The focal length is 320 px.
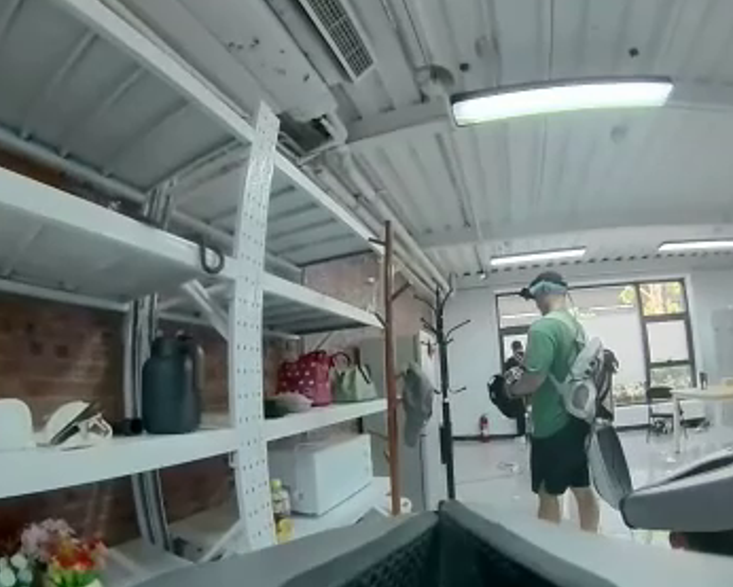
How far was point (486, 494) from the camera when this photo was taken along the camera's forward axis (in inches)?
92.94

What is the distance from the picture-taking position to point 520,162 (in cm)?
248.2

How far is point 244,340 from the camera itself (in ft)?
2.690

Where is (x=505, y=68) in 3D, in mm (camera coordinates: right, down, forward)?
(742, -1375, 1650)

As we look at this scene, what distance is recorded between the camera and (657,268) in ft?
13.433

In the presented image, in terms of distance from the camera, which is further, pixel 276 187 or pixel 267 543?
pixel 276 187

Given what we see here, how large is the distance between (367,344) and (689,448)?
13.403 feet

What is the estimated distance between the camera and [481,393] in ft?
15.318

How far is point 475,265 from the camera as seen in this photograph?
15.992ft

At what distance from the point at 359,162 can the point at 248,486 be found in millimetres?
2471

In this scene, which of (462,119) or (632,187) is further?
(632,187)

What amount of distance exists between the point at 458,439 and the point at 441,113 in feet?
14.880

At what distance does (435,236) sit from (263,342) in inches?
104.48

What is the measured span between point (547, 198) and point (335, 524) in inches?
131.83

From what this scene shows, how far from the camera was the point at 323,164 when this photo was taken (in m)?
2.095

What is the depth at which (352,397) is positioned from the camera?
1.390 metres

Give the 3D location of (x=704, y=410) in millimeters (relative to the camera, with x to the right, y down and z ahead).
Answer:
(5302, 1632, 3079)

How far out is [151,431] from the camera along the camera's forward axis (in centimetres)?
61.8

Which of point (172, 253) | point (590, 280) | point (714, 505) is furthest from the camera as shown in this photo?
point (590, 280)

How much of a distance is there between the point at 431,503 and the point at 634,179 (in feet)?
11.556

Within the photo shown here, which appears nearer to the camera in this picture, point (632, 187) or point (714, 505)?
point (714, 505)

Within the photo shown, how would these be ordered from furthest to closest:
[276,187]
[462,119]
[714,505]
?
[462,119]
[276,187]
[714,505]

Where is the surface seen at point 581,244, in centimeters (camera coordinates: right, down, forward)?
(294.2, -79.9, 387.4)
